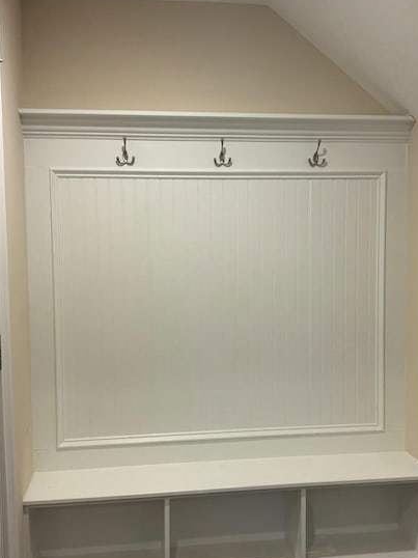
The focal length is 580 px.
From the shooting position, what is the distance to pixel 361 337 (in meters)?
2.74

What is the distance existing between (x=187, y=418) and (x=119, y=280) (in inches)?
27.8

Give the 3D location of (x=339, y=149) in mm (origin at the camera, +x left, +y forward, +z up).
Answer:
(-608, 2690, 597)

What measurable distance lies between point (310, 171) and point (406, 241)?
0.57 metres

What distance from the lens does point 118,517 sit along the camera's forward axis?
2621 mm

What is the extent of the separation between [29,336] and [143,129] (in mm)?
1028

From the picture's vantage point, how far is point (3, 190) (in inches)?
78.4

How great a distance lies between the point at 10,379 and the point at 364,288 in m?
1.62

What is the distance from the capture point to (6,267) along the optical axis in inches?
79.3

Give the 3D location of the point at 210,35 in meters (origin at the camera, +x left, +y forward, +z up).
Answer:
(-0.01, 2.62, 1.08)

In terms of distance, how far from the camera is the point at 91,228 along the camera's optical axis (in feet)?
8.46

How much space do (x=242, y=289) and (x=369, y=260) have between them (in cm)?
63

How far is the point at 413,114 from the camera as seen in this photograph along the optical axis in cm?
264

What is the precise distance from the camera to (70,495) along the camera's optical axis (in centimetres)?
234

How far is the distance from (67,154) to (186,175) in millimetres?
516

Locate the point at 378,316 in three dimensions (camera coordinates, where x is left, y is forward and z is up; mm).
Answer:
(-809, 2734, -182)

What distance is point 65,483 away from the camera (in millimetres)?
2455

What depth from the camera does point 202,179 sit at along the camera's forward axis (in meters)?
2.63
